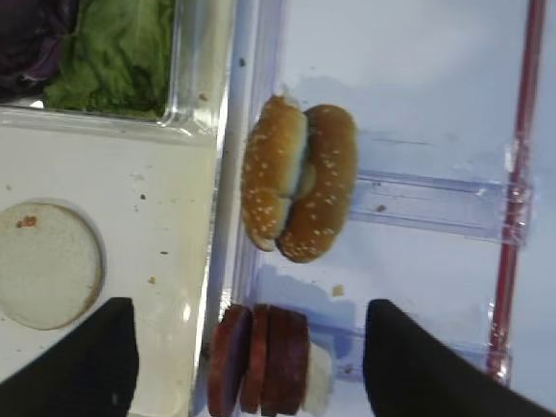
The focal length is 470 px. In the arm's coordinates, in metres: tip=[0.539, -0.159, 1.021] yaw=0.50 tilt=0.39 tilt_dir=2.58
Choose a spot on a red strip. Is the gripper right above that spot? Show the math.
Red strip: at (519, 191)
Where the gripper would land: (297, 255)
Gap right in the picture ≈ 0.135 m
Gap up in the picture ≈ 0.036 m
Picture right, in the arm's axes = (cos(yaw), sin(yaw)) = (cos(0.50), sin(0.50)) = (0.878, 0.479)
Picture up, in the arm's axes = (-sin(yaw), cos(yaw)) = (-0.479, 0.878)
Move = gap right × picture right + gap up × picture up = 0.135 × (0.878, 0.479) + 0.036 × (-0.479, 0.878) = (0.101, 0.096) m
New position = tip + move = (0.539, -0.159) + (0.101, 0.096) = (0.640, -0.063) m
Length of the move = √(0.101² + 0.096²) = 0.139 m
Lined up (within 0.02 m)? 0.139 ≥ 0.02, so no
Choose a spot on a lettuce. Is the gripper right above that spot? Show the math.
Lettuce: at (117, 52)
Where the gripper would land: (297, 255)
Gap right in the picture ≈ -0.121 m
Gap up in the picture ≈ 0.123 m
Picture right, in the arm's axes = (cos(yaw), sin(yaw)) = (cos(0.50), sin(0.50)) = (0.878, 0.479)
Picture up, in the arm's axes = (-sin(yaw), cos(yaw)) = (-0.479, 0.878)
Move = gap right × picture right + gap up × picture up = -0.121 × (0.878, 0.479) + 0.123 × (-0.479, 0.878) = (-0.165, 0.050) m
New position = tip + move = (0.539, -0.159) + (-0.165, 0.050) = (0.374, -0.109) m
Length of the move = √((-0.165)² + 0.050²) = 0.172 m
Lined up (within 0.02 m)? 0.172 ≥ 0.02, so no
